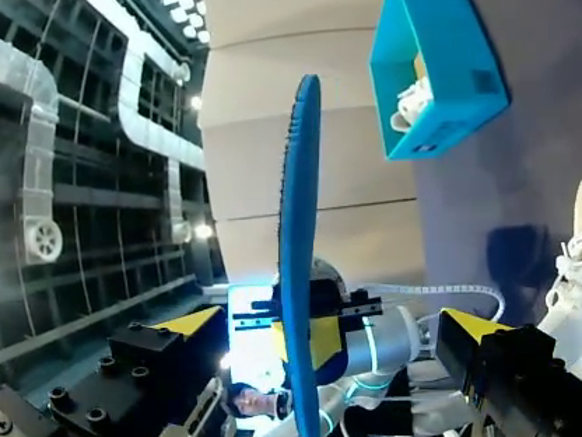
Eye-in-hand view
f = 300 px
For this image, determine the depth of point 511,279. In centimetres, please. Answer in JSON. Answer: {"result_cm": 40.2}
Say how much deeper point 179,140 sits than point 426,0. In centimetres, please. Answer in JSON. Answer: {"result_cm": 618.3}
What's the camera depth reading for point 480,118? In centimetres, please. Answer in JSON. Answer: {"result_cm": 40.7}
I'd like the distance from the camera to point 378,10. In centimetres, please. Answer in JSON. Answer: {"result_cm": 184.1}
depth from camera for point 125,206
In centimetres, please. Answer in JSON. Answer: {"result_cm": 526.2}
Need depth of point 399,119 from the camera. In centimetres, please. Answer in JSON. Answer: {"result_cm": 61.6}
